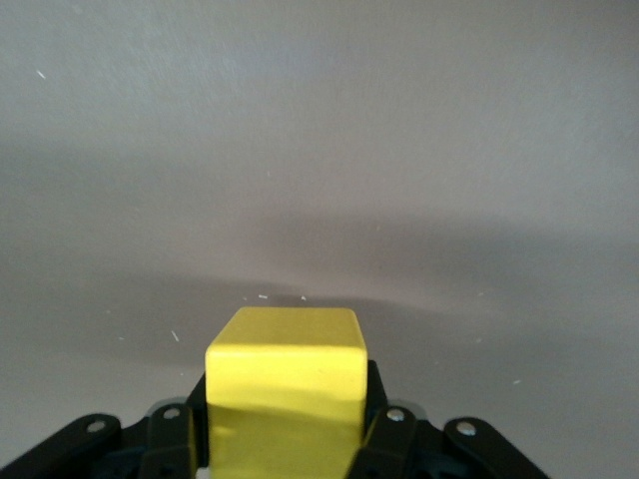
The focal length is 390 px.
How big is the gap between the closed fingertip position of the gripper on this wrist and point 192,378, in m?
0.08

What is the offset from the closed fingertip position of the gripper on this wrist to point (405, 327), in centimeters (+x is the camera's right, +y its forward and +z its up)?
(5.7, 4.7, 1.2)

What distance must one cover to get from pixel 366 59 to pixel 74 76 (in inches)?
5.45

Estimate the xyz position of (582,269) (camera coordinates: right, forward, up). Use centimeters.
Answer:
(13.9, 20.5, -1.5)

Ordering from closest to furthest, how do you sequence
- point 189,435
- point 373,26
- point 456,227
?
point 189,435 → point 373,26 → point 456,227

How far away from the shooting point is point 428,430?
0.372 ft

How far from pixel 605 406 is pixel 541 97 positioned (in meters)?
0.18

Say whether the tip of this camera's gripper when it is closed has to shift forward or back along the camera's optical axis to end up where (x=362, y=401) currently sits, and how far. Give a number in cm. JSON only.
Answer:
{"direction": "back", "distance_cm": 4.3}

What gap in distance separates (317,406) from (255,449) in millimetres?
24

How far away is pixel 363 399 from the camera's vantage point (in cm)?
12.1

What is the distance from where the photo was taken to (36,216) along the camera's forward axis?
0.642 ft

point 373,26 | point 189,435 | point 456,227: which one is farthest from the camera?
point 456,227

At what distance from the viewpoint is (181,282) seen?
0.20 meters

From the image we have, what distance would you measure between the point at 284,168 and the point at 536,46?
5.21 inches

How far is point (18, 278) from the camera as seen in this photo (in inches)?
8.00

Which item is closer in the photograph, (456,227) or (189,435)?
(189,435)

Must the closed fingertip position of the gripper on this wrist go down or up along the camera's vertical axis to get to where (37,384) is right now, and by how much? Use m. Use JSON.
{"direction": "down", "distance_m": 0.022}

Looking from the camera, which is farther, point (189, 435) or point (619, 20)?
point (619, 20)

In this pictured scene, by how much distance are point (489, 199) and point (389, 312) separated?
0.257 feet

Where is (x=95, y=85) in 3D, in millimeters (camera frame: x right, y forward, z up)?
(-108, 182, 74)

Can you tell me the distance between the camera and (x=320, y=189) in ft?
0.64

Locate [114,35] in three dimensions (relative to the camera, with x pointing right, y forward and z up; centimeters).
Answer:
(-9.6, 17.7, 9.5)

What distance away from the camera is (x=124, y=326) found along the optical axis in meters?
0.21

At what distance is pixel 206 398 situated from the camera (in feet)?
0.42

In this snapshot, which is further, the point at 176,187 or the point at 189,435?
the point at 176,187

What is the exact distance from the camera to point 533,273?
0.672 feet

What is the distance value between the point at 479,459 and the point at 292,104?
0.16 m
